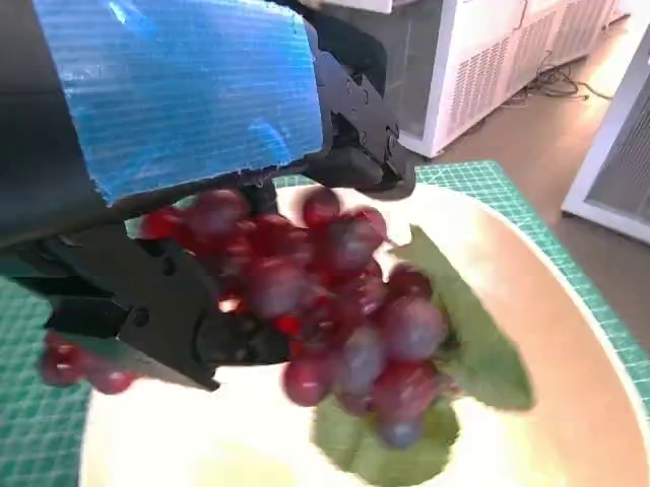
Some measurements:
What depth does the camera see the white plate at (569, 335) at (millimetres)? Return JSON.
Answer:
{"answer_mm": 209}
